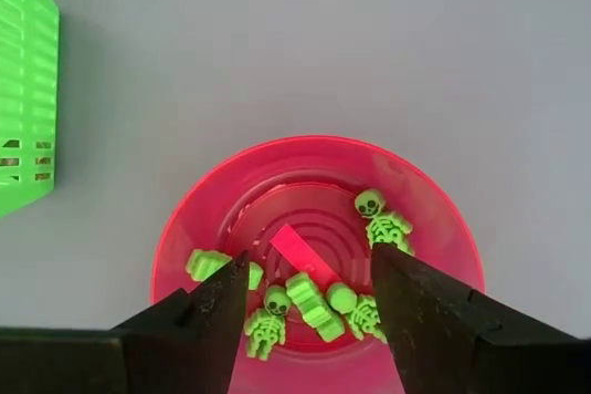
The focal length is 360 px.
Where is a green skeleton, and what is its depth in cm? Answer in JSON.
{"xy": [264, 327], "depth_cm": 16.1}
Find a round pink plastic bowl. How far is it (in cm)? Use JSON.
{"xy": [292, 182], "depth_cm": 16.3}
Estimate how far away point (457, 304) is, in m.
0.07
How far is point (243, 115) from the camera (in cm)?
16.8
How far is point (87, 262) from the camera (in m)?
0.18
